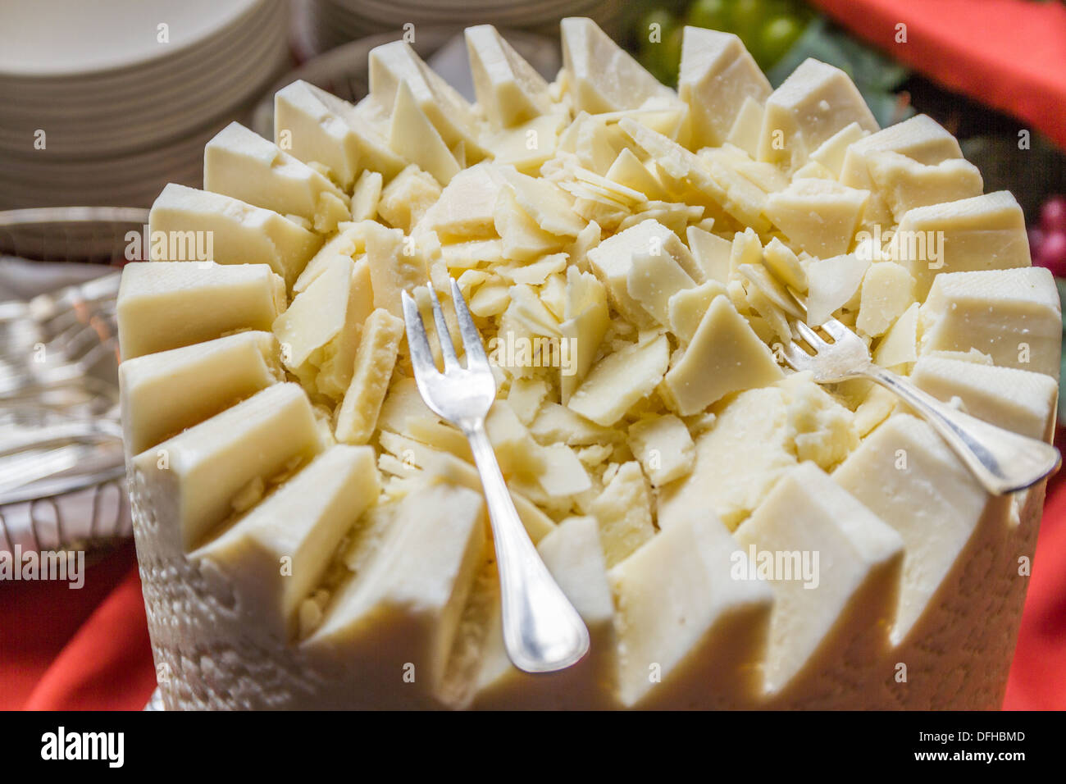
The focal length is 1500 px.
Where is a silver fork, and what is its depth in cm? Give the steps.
Position in the image: (517, 558)
Edge pixels: (427, 286), (555, 670)
Size in pixels = √((555 - 427)² + (670 - 286)²) = 405 px
Physical size ≈ 12.8 cm
Depth = focal length · physical size / size in pixels = 1500 · 12.8 / 405 = 47.4 cm
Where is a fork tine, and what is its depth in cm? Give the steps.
Position in the image: (468, 330)
Edge pixels: (451, 277), (480, 367)
Size in pixels = √((480 - 451)² + (367 - 277)²) = 95 px
Physical size ≈ 3.4 cm
Depth = focal length · physical size / size in pixels = 1500 · 3.4 / 95 = 53.7 cm
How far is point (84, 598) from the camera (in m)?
0.720
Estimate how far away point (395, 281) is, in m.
0.565
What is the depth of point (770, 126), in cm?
62.3
